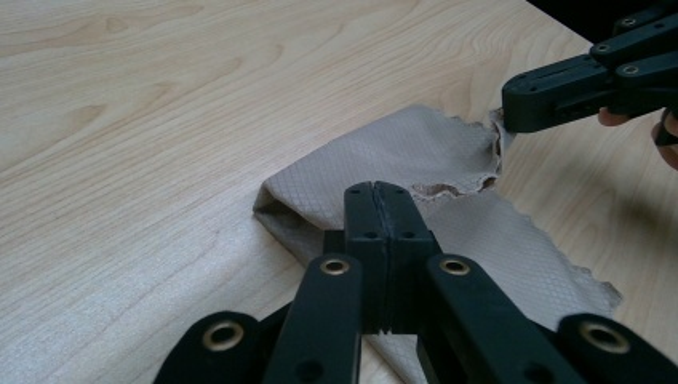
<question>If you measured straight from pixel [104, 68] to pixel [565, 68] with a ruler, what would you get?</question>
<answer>231 mm.</answer>
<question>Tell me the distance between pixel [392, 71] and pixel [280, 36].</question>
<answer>84 mm.</answer>
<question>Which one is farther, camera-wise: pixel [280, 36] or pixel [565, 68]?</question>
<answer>Pixel [280, 36].</answer>
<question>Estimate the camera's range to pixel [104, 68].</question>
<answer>186 mm.</answer>
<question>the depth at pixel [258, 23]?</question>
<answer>245 mm.</answer>
